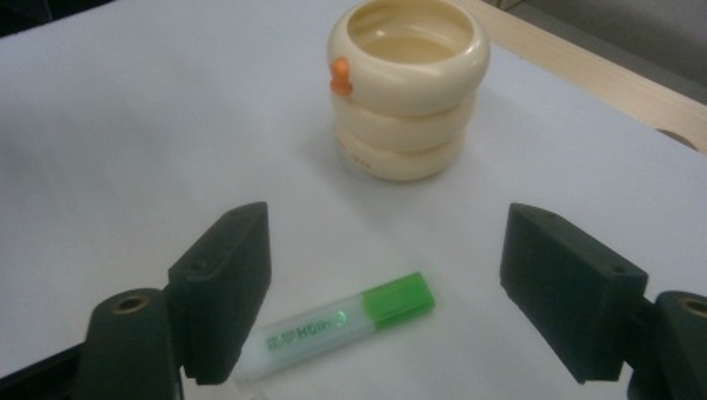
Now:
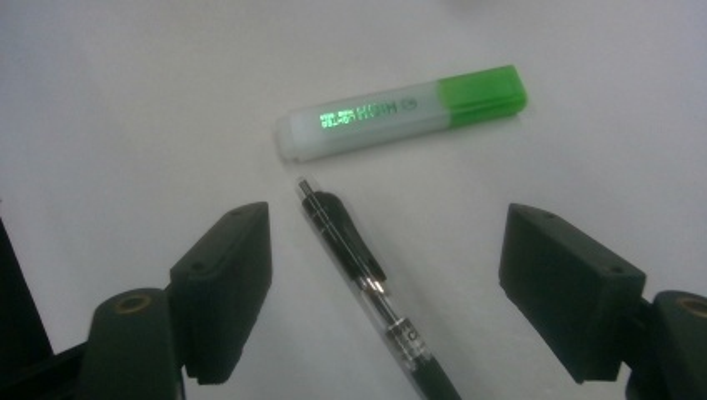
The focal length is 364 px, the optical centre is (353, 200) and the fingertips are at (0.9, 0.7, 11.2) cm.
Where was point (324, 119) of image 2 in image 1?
[270, 342]
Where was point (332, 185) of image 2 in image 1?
[282, 397]
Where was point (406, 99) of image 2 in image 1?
[337, 314]
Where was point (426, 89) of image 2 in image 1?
[353, 303]
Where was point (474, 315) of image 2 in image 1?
out of view
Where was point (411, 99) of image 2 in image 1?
[341, 314]
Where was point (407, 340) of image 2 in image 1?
out of view
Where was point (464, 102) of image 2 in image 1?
[385, 311]
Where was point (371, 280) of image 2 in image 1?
out of view
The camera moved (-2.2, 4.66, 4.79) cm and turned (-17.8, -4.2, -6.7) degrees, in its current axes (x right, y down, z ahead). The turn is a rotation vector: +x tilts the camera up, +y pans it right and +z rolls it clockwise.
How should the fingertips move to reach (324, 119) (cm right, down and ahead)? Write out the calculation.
Same point in image 1: (270, 342)
Lens distortion: small
Without the rotation = (270, 342) rotated by (17.8, 4.2, 6.7) degrees = (294, 213)
Parallax in y = 213 - 119 = 94 px
Pixels from centre = 213 - 200 = 13 px
Depth = (focal length · move down - pixels from centre · move ahead) / parallax = (364 · 4.66 - 13 · 4.79) / 94 = (1696.24 - 62.27) / 94 = 1633.97 / 94 = 17.4 cm
Right of the camera = (x - centre x) · depth / focal length = (324 - 353) · 17.4 / 364 = -1.4 cm
Down from the camera = (y - centre y) · depth / focal length = (119 - 200) · 17.4 / 364 = -3.9 cm
Offset = (right, down, depth) - fingertips = (-1.4, -3.9, 17.4) - (0.9, 0.7, 11.2) = (-2.3, -4.6, 6.2) cm
Between the fingers? no
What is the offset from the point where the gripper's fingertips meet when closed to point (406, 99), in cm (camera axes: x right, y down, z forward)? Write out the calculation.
Same point in image 1: (337, 314)
Lens distortion: small
Without the rotation = (337, 314) rotated by (17.8, 4.2, 6.7) degrees = (358, 197)
Parallax in y = 197 - 99 = 98 px
Pixels from centre = 197 - 200 = -3 px
Depth = (focal length · move down - pixels from centre · move ahead) / parallax = (364 · 4.66 - (-3) · 4.79) / 98 = (1696.24 - (-14.37)) / 98 = 1710.61 / 98 = 17.5 cm
Right of the camera = (x - centre x) · depth / focal length = (406 - 353) · 17.5 / 364 = 2.5 cm
Down from the camera = (y - centre y) · depth / focal length = (99 - 200) · 17.5 / 364 = -4.9 cm
Offset = (right, down, depth) - fingertips = (2.5, -4.9, 17.5) - (0.9, 0.7, 11.2) = (1.6, -5.6, 6.3) cm
Between the fingers? no
